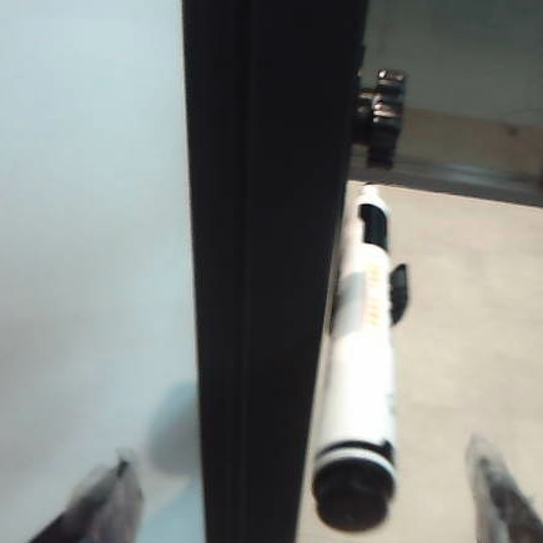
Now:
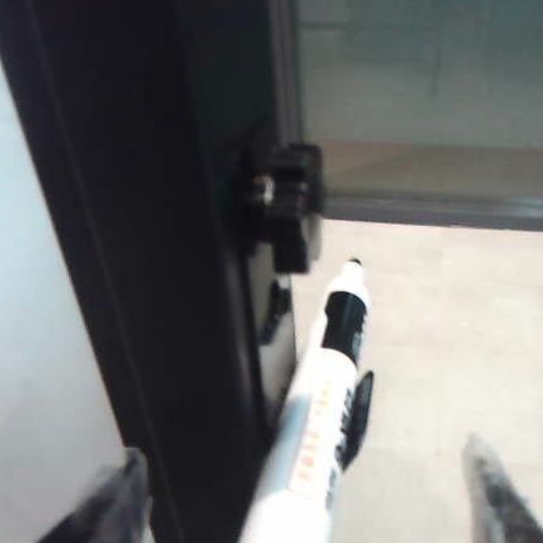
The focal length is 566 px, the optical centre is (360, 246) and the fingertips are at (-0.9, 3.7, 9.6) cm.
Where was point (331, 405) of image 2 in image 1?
[380, 282]
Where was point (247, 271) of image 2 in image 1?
[348, 161]
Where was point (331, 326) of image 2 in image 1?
[368, 228]
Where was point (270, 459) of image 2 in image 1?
[340, 314]
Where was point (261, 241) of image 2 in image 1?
[355, 143]
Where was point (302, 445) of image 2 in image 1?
[366, 304]
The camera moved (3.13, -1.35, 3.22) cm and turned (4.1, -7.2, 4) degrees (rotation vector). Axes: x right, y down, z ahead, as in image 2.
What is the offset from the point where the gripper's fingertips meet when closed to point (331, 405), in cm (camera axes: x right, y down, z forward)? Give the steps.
Same point in image 1: (380, 282)
Lens distortion: small
Without the rotation = (380, 282) rotated by (-4.1, 7.2, -4) degrees = (456, 320)
Parallax in x = 456 − 331 = 125 px
Pixels from centre = 456 − 360 = 96 px
Depth = (focal length × move right − pixels from centre × move ahead) / parallax = (566 × 3.13 − 96 × 3.22) / 125 = (1771.58 − 309.12) / 125 = 1462.46 / 125 = 11.7 cm
Right of the camera = (x − centre x) × depth / focal length = (331 − 360) × 11.7 / 566 = -0.6 cm
Down from the camera = (y − centre y) × depth / focal length = (405 − 246) × 11.7 / 566 = 3.3 cm
Offset = (right, down, depth) − fingertips = (-0.6, 3.3, 11.7) − (-0.9, 3.7, 9.6) = (0.3, -0.4, 2.1) cm
Between the fingers? no
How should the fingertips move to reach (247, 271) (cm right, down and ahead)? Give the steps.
Same point in image 1: (348, 161)
Lens distortion: small
Without the rotation = (348, 161) rotated by (-4.1, 7.2, -4) degrees = (415, 200)
Parallax in x = 415 − 247 = 168 px
Pixels from centre = 415 − 360 = 55 px
Depth = (focal length × move right − pixels from centre × move ahead) / parallax = (566 × 3.13 − 55 × 3.22) / 168 = (1771.58 − 177.1) / 168 = 1594.48 / 168 = 9.5 cm
Right of the camera = (x − centre x) × depth / focal length = (247 − 360) × 9.5 / 566 = -1.9 cm
Down from the camera = (y − centre y) × depth / focal length = (271 − 246) × 9.5 / 566 = 0.4 cm
Offset = (right, down, depth) − fingertips = (-1.9, 0.4, 9.5) − (-0.9, 3.7, 9.6) = (-1.0, -3.3, -0.1) cm
Between the fingers? no
